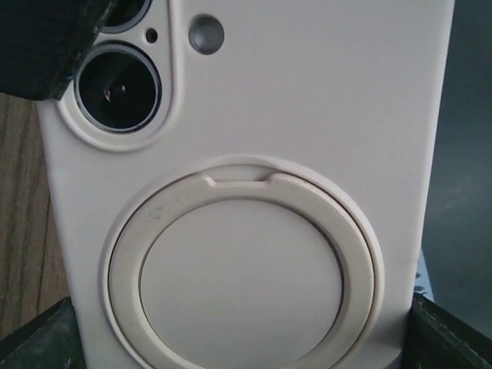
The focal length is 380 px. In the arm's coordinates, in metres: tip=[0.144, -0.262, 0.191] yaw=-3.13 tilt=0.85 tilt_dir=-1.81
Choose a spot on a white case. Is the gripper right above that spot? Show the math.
White case: at (284, 153)
Where the gripper would land: (242, 319)
Error right in the picture ≈ -0.001 m
Error up in the picture ≈ 0.029 m
Picture right, in the arm's axes = (cos(yaw), sin(yaw)) = (cos(-3.13), sin(-3.13)) = (-1.000, -0.012)
Picture up, in the arm's axes = (-sin(yaw), cos(yaw)) = (0.012, -1.000)
Move = error right · picture right + error up · picture up = -0.001 · (-1.000, -0.012) + 0.029 · (0.012, -1.000) = (0.001, -0.029) m
Target = tip + move = (0.144, -0.262) + (0.001, -0.029) = (0.145, -0.291) m
Length of the move = √(0.001² + (-0.029)²) = 0.029 m
Lined up (within 0.02 m)? 0.029 ≥ 0.02, so no
